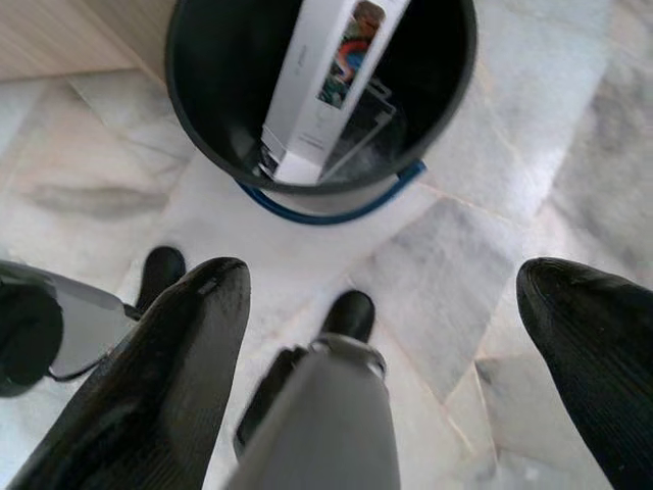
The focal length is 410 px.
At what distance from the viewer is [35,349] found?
309 mm

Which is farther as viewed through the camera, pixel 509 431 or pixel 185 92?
pixel 509 431

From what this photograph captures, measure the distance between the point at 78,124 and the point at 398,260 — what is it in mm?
560

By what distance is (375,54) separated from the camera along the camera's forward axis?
453 mm

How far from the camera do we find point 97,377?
0.200 ft

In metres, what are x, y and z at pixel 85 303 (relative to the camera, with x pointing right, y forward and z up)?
(-0.209, 0.362, -0.059)

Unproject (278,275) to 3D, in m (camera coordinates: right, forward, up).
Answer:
(-0.068, 0.626, -0.057)

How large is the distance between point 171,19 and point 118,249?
0.389 metres

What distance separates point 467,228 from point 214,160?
0.402 meters

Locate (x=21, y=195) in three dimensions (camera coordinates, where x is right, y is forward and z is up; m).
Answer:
(-0.495, 0.678, 0.068)

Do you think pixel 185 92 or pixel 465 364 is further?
pixel 465 364

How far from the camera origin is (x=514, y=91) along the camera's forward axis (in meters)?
0.613

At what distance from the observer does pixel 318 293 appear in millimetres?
619

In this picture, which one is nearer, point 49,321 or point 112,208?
point 49,321

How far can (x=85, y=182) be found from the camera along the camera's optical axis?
66.7 cm

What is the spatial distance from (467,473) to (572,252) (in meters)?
0.351

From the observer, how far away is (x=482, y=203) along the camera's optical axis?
60.5 cm

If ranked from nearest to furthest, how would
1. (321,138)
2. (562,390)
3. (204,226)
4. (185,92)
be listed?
(562,390) < (185,92) < (321,138) < (204,226)

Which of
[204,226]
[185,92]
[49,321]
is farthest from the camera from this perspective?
[204,226]

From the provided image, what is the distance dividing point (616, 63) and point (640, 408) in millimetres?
718

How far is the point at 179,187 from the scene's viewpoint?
64.8cm

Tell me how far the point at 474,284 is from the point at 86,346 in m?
0.491

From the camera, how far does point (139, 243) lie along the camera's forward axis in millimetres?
652
